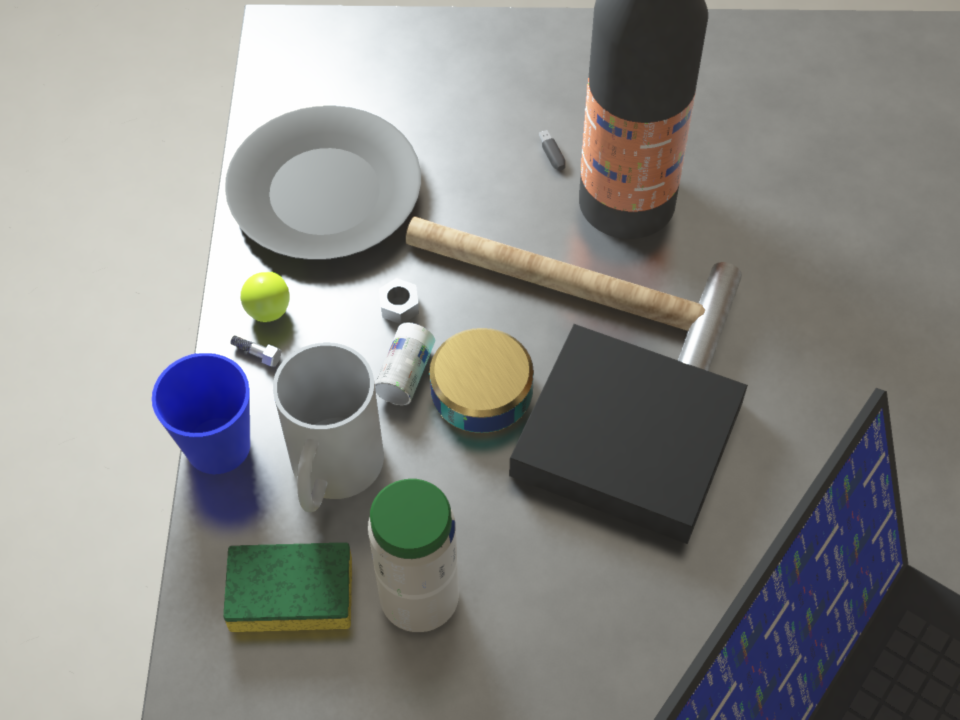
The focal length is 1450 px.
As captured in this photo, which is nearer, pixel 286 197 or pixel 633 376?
pixel 633 376

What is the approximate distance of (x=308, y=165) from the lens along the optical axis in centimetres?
133.3

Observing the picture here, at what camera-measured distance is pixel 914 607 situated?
109.3 cm

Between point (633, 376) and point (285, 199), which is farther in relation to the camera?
point (285, 199)

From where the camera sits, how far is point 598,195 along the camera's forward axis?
1258 mm

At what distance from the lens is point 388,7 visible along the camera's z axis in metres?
1.444

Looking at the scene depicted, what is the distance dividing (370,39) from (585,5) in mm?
1109

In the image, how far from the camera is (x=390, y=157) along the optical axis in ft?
4.353

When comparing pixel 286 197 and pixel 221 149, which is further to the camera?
pixel 221 149

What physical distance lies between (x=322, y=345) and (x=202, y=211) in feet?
3.909

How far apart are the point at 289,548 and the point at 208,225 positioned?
1194 mm

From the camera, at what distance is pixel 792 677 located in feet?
3.247

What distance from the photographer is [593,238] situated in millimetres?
1291

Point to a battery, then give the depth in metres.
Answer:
(404, 364), 1.185 metres

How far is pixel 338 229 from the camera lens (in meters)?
1.294

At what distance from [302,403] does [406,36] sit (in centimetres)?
44.9

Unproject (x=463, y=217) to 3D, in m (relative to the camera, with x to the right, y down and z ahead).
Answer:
(-0.015, -0.128, 1.305)

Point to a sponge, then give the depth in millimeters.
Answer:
[288, 587], 1088 millimeters

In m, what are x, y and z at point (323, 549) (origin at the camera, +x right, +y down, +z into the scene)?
(-0.119, 0.144, 1.104)
